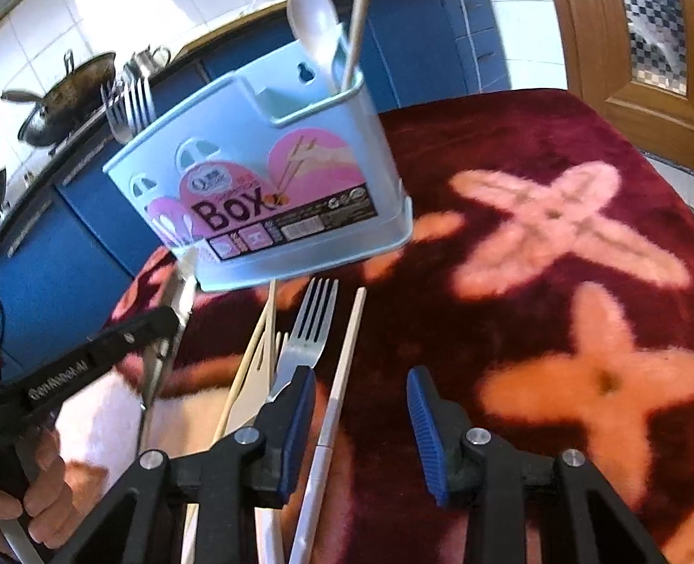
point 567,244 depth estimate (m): 0.15
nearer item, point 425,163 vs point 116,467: point 116,467
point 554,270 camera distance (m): 0.14
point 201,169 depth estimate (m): 0.17
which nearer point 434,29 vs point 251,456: point 251,456
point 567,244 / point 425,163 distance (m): 0.15
